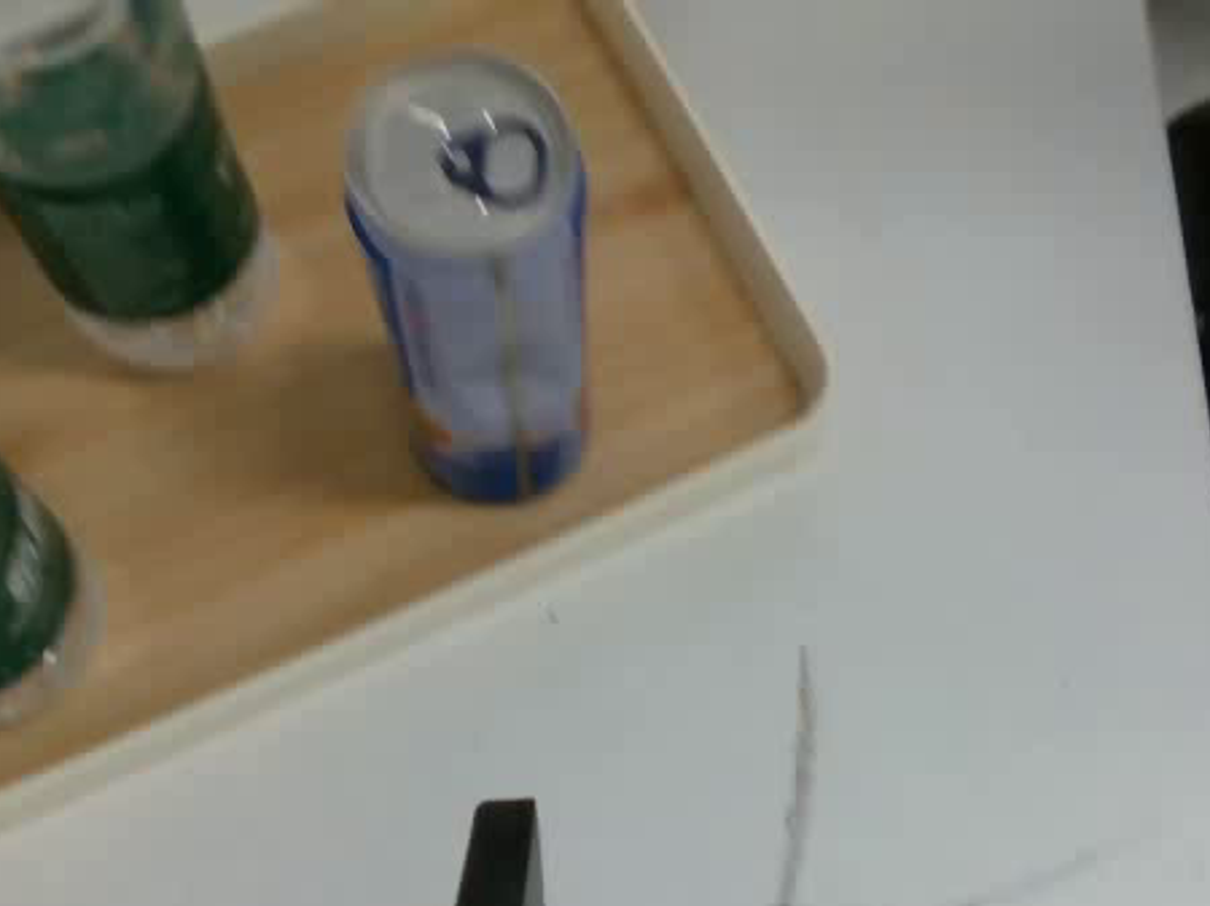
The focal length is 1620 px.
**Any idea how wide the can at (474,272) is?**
About 5.0cm

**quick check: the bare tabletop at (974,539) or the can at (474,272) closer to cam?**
The can

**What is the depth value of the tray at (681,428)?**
About 48.5cm

